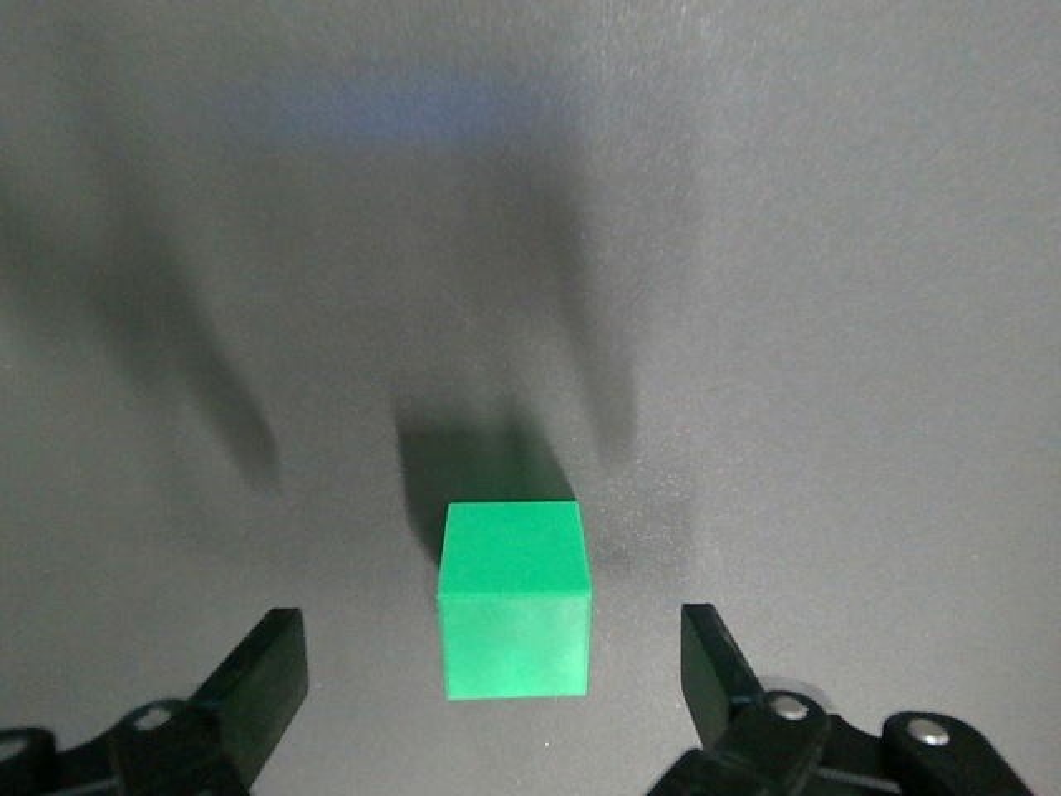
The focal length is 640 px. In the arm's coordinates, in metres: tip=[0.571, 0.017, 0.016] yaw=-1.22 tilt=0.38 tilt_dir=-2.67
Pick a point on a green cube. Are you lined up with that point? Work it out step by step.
Green cube: at (514, 599)
Where the gripper would land: (495, 648)
Offset right in the picture: about 0.006 m
Offset up in the picture: about 0.027 m
Picture right, in the arm's axes = (cos(yaw), sin(yaw)) = (cos(-1.22), sin(-1.22)) = (0.344, -0.939)
Picture up, in the arm's axes = (-sin(yaw), cos(yaw)) = (0.939, 0.344)
Move = offset right * picture right + offset up * picture up = 0.006 * (0.344, -0.939) + 0.027 * (0.939, 0.344) = (0.027, 0.004) m
Target = tip + move = (0.571, 0.017) + (0.027, 0.004) = (0.598, 0.021) m
Length of the move = sqrt(0.027^2 + 0.004^2) = 0.027 m
Lined up (within 0.02 m)? 0.027 >= 0.02, so no
